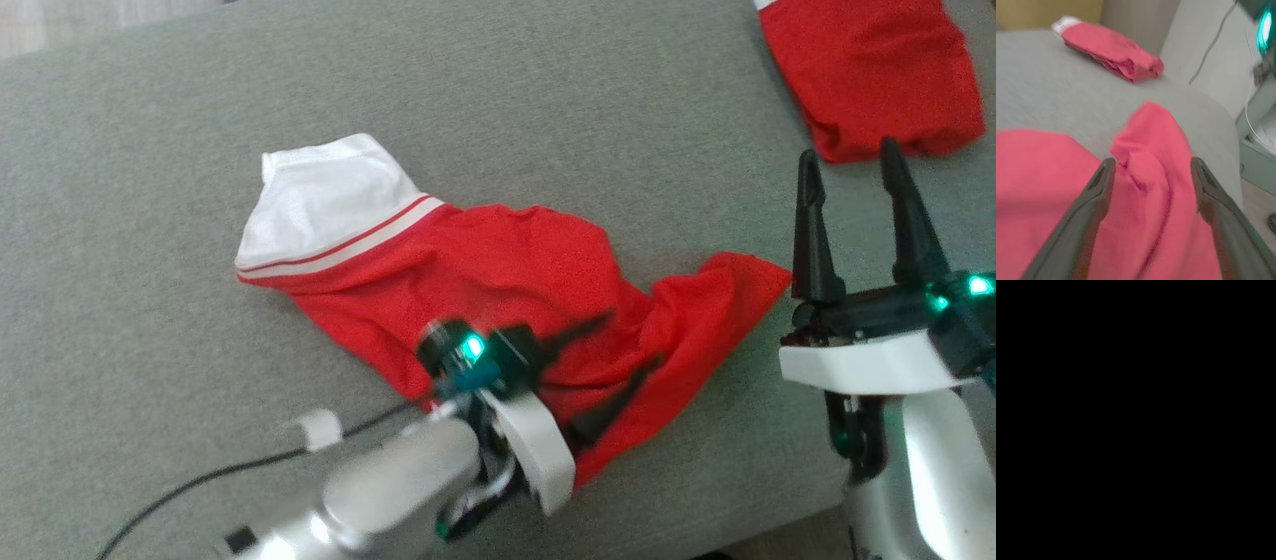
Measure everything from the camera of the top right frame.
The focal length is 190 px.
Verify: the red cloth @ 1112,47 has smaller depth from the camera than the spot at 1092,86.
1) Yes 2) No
2
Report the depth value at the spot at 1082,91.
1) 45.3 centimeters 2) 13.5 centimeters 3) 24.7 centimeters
3
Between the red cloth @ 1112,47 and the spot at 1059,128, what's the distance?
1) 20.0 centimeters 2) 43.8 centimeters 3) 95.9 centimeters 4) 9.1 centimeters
1
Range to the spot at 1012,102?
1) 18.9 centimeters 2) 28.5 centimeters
1
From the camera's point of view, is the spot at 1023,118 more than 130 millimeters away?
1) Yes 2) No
1
